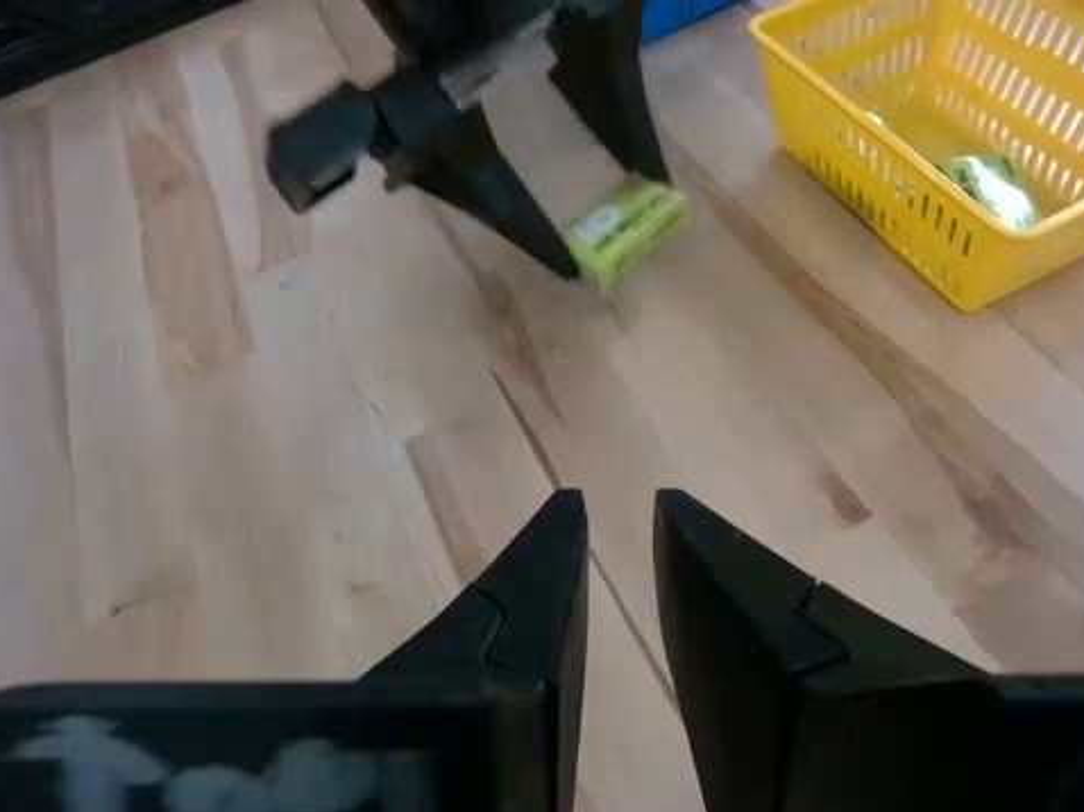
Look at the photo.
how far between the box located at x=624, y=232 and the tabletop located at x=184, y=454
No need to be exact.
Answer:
20 centimeters
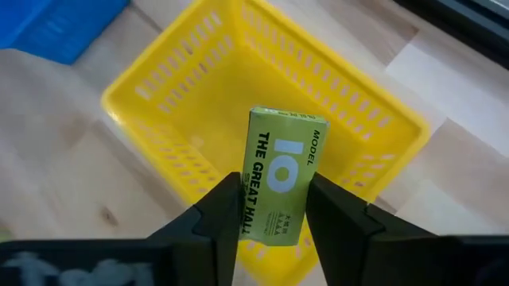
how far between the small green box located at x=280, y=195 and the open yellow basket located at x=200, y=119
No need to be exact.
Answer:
13 centimeters
